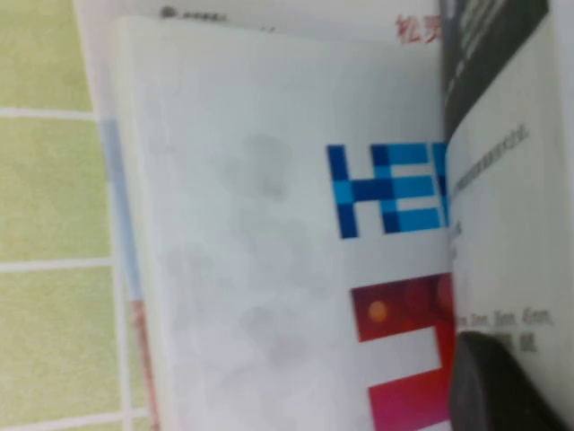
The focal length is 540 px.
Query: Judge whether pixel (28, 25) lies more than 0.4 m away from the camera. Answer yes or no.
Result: no
